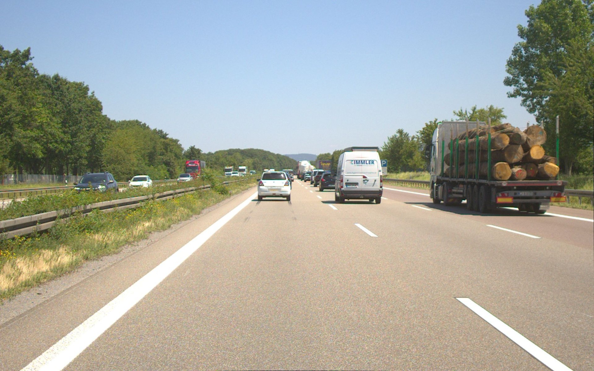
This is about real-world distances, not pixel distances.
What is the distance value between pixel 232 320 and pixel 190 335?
92 cm

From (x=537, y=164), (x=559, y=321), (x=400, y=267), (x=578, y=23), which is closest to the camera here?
(x=559, y=321)

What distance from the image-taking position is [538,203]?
121 ft

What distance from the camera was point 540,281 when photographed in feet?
48.8

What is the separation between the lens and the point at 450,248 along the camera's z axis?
68.2 ft

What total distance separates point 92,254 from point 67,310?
22.5ft

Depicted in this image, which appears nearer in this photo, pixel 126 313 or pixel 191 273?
pixel 126 313

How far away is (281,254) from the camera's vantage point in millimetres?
19136

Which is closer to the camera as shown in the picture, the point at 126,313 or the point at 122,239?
the point at 126,313

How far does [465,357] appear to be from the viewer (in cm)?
876

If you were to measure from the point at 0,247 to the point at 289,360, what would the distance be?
7.62 m

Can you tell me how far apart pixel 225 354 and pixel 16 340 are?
203 cm

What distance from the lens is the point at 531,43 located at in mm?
71995

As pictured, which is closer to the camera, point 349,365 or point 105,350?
point 349,365

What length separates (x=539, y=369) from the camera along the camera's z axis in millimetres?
8187

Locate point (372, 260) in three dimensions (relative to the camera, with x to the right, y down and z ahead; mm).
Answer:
(1320, 1324, 17972)

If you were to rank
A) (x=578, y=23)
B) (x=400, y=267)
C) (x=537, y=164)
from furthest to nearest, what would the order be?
(x=578, y=23) → (x=537, y=164) → (x=400, y=267)

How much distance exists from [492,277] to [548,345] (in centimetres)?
596

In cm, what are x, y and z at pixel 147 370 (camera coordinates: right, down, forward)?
(-112, 143, 806)

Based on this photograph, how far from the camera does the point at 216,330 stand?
10074mm

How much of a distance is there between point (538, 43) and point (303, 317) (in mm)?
65283

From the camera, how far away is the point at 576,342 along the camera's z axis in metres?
9.56

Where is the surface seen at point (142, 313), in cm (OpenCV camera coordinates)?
(-162, 139, 1129)
